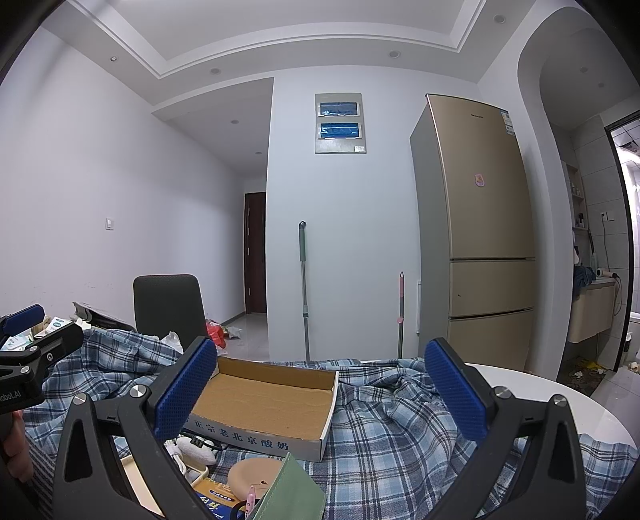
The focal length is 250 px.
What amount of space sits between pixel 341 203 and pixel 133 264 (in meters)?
1.78

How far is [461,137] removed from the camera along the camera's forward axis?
89.2 cm

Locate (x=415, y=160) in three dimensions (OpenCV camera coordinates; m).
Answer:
(0.595, -0.658, 1.327)

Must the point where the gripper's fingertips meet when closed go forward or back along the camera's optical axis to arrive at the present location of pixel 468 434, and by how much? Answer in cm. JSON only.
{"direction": "back", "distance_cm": 7.0}

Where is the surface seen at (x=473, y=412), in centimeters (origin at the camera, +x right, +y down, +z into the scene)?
(5.3, 4.9, 6.0)

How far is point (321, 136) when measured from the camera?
1.46 metres

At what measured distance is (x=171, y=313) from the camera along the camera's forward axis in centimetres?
101.0

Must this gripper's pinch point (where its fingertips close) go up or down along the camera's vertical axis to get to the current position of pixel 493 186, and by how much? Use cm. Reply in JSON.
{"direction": "up", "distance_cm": 41.1}

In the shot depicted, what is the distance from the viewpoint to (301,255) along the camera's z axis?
1472 mm

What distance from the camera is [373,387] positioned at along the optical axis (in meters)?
0.38

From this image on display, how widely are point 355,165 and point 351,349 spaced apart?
1.15 metres

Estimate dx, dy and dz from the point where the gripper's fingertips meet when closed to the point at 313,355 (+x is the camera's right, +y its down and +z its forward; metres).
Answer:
(-0.035, 0.513, 1.347)

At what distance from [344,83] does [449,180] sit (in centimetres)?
117.1

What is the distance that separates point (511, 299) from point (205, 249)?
3.19m

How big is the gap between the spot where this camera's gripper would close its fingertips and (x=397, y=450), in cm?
23.1

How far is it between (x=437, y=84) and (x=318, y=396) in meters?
2.13

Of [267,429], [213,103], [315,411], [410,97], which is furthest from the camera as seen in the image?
[213,103]

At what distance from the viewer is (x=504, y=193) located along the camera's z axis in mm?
874

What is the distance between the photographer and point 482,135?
2.870 ft

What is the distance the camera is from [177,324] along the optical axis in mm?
1032

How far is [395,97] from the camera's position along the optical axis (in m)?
1.40

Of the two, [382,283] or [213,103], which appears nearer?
[382,283]

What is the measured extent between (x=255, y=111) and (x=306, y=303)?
194.2cm

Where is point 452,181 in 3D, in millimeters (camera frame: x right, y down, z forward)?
(581, -374, 912)

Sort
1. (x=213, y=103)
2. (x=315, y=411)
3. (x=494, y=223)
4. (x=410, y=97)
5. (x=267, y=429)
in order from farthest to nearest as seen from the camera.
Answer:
(x=213, y=103) → (x=410, y=97) → (x=494, y=223) → (x=315, y=411) → (x=267, y=429)

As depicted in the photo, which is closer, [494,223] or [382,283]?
[494,223]

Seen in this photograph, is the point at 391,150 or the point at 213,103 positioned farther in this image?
the point at 213,103
